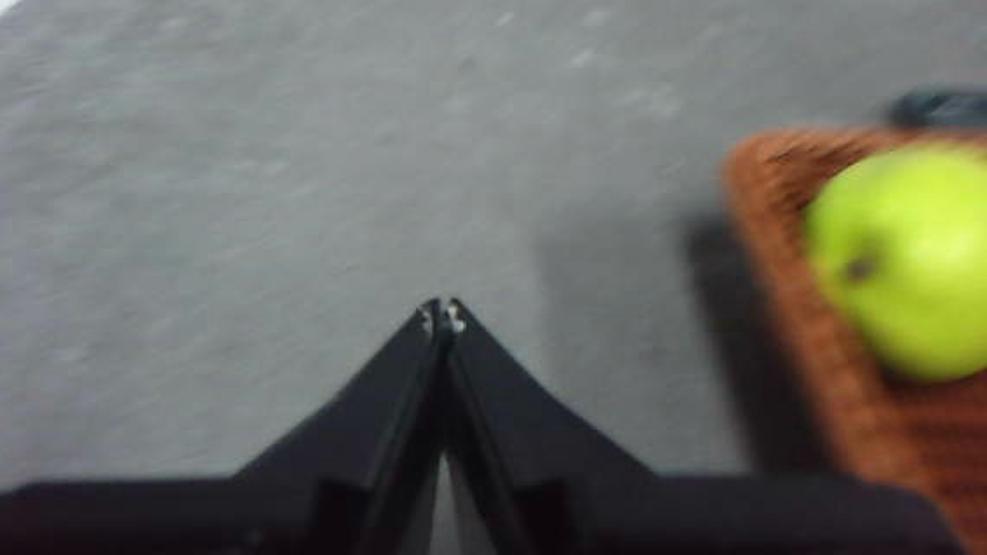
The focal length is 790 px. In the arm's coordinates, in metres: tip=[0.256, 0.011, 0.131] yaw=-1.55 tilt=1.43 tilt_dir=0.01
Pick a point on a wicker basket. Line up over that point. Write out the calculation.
Wicker basket: pixel (914, 435)
Where the gripper would land: below the picture
Offset right in the picture ≈ 0.151 m
Offset up in the picture ≈ 0.072 m
Picture right, in the arm's axes = (cos(yaw), sin(yaw)) = (cos(-1.55), sin(-1.55)) = (0.021, -1.000)
Picture up, in the arm's axes = (-sin(yaw), cos(yaw)) = (1.000, 0.021)
Move = offset right * picture right + offset up * picture up = 0.151 * (0.021, -1.000) + 0.072 * (1.000, 0.021) = (0.075, -0.149) m
Goal = tip + move = (0.256, 0.011) + (0.075, -0.149) = (0.331, -0.138) m
Distance to move = sqrt(0.075^2 + (-0.149)^2) = 0.167 m
Lined up to begin with (within 0.02 m)? 0.167 >= 0.02, so no
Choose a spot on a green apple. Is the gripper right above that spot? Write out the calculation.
Green apple: pixel (895, 227)
Where the gripper would land: below the picture
Offset right in the picture ≈ 0.137 m
Offset up in the picture ≈ 0.096 m
Picture right, in the arm's axes = (cos(yaw), sin(yaw)) = (cos(-1.55), sin(-1.55)) = (0.021, -1.000)
Picture up, in the arm's axes = (-sin(yaw), cos(yaw)) = (1.000, 0.021)
Move = offset right * picture right + offset up * picture up = 0.137 * (0.021, -1.000) + 0.096 * (1.000, 0.021) = (0.099, -0.135) m
Goal = tip + move = (0.256, 0.011) + (0.099, -0.135) = (0.355, -0.124) m
Distance to move = sqrt(0.099^2 + (-0.135)^2) = 0.167 m
Lined up (within 0.02 m)? 0.167 >= 0.02, so no
